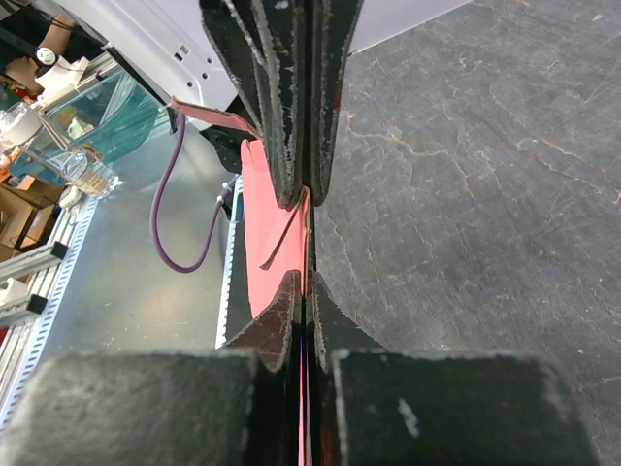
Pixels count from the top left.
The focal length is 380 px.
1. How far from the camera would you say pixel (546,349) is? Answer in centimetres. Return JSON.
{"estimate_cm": 29.6}
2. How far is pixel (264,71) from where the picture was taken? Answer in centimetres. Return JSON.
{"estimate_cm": 10.7}
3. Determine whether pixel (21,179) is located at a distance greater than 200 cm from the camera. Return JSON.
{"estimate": true}
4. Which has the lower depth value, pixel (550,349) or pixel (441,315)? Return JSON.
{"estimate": "pixel (550,349)"}
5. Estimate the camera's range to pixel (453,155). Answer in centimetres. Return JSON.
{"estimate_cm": 43.2}
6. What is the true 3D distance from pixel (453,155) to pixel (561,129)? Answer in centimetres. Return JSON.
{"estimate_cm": 10.7}
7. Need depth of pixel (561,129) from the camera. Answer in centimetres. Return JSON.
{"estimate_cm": 38.9}
